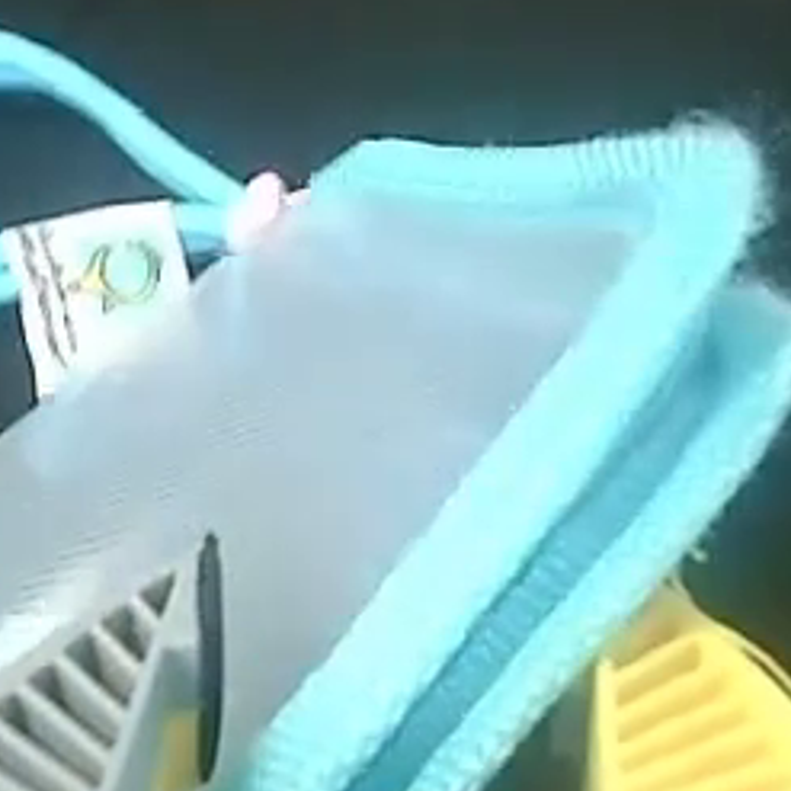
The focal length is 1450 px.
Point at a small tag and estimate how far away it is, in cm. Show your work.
Location: (100, 283)
Endpoints: (20, 314), (186, 277)
Apparent size = √((186 - 20)² + (314 - 277)²) = 170 px
Real size ≈ 3.2 cm
Distance = focal length × real size / apparent size = 1450 × 3.2 / 170 = 27.3 cm
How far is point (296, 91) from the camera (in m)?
0.297
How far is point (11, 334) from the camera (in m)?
0.271
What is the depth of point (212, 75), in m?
0.299
